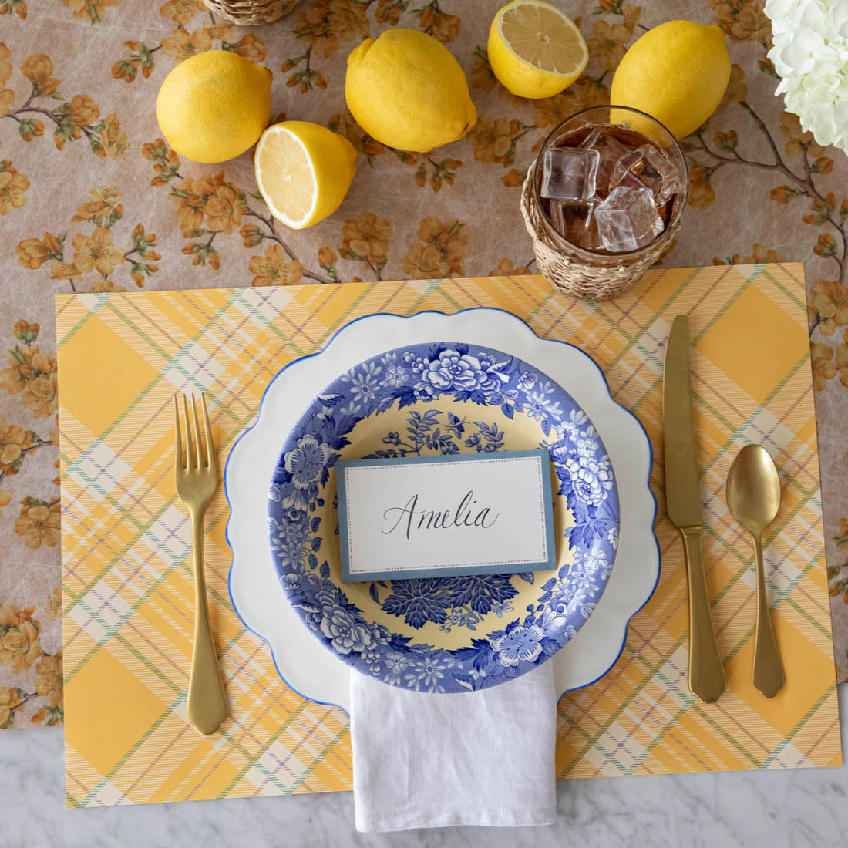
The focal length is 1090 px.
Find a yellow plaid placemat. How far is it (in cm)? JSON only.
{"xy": [306, 734], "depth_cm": 65.9}
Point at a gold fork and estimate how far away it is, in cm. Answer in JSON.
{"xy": [196, 503], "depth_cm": 65.8}
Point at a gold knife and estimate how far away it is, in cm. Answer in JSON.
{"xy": [687, 512], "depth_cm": 65.6}
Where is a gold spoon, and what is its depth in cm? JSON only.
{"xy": [755, 519], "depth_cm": 66.2}
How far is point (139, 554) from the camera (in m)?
0.665
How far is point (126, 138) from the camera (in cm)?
68.8
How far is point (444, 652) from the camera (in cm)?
60.9
